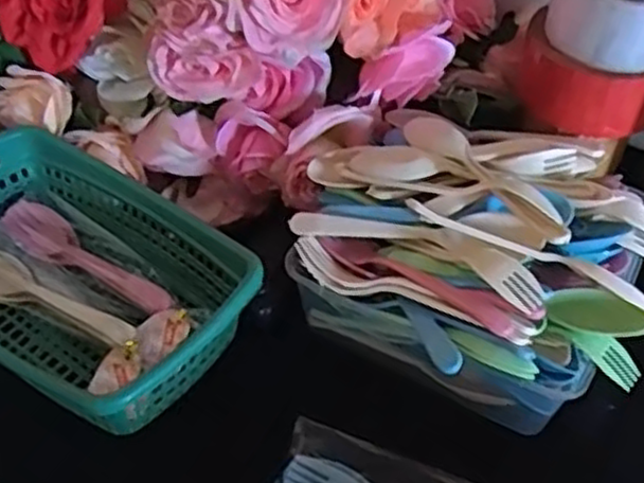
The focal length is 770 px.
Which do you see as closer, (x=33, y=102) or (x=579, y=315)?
(x=579, y=315)

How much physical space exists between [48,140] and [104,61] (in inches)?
2.83

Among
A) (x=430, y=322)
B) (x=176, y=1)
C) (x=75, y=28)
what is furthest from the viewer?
(x=75, y=28)

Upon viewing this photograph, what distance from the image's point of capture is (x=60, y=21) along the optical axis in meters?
0.56

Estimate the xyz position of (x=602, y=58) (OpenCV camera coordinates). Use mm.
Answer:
(186, -121, 509)

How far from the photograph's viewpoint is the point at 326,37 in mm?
501

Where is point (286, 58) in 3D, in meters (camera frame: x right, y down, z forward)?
(-0.024, -0.125, 0.531)

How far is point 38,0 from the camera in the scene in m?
0.55

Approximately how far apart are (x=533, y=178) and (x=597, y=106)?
0.07 meters

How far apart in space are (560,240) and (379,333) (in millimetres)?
135

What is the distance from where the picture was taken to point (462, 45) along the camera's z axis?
1.974 ft

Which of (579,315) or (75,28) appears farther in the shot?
(75,28)

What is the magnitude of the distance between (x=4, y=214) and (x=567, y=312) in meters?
0.41

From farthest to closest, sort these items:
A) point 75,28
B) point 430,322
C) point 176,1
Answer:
point 75,28 > point 176,1 > point 430,322

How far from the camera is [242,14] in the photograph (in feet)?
1.58

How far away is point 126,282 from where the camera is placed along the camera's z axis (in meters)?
0.53

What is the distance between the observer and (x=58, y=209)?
59.4cm

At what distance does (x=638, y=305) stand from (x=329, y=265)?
18.5 cm

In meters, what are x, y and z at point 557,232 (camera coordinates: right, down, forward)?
(0.139, -0.005, 0.452)

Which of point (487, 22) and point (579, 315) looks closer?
point (579, 315)

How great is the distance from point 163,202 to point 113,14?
0.14 meters

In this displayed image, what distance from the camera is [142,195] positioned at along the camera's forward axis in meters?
0.57

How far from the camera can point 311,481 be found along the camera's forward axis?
17.48 inches
